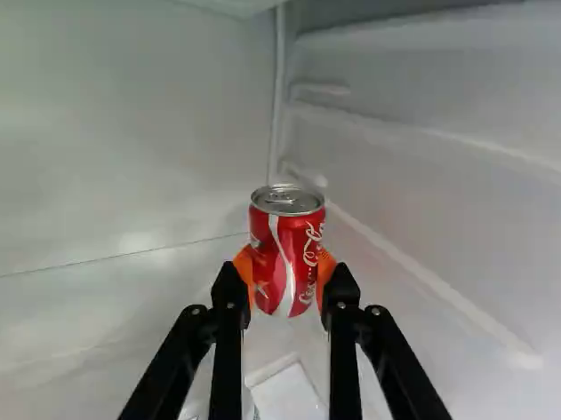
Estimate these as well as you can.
How far do you reckon the red drink can seen at [285, 254] is from the fridge seen at [111, 130]? (Unit: mm) 188
How far is the fridge seen at [111, 130] from me, looking through this camera? (Unit: mm) 191
Need to know the nearer one: the point at [409, 250] or the point at [130, 305]. point at [409, 250]
